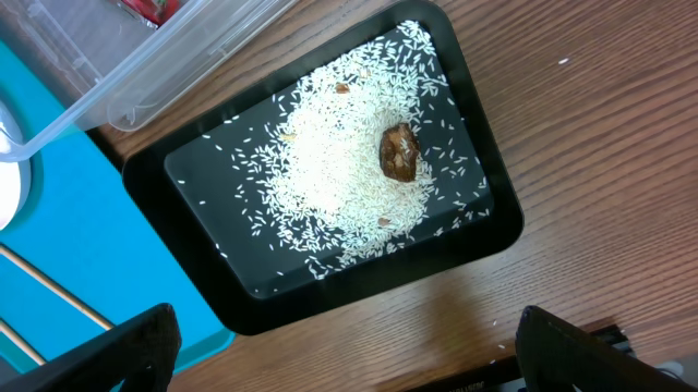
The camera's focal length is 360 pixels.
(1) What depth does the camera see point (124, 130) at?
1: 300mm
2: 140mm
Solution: 1
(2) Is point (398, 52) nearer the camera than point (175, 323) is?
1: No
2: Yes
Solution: 1
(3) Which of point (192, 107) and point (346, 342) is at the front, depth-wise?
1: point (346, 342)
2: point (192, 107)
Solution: 2
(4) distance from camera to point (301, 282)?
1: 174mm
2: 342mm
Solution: 2
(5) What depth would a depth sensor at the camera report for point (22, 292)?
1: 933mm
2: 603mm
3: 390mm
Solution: 3
